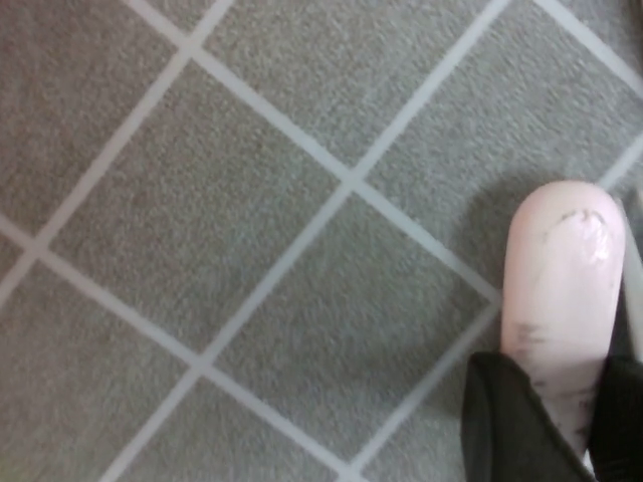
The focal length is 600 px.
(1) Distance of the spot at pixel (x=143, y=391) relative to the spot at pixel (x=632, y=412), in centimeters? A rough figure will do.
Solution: 9 cm.
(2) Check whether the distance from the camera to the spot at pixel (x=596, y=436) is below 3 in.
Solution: No.
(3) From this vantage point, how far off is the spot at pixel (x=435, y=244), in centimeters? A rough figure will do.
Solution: 13 cm.
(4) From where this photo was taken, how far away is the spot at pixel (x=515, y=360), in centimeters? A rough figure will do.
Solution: 12 cm.
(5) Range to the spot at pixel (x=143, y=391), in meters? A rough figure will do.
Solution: 0.13 m.
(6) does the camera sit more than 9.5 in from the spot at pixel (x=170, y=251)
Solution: No.
